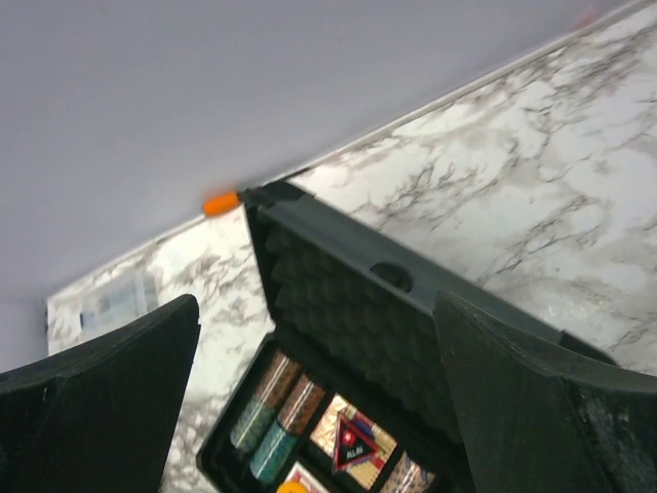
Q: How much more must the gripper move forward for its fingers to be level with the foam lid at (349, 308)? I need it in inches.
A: 4.9 inches
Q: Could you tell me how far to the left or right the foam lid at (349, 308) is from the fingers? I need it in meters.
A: right: 0.024 meters
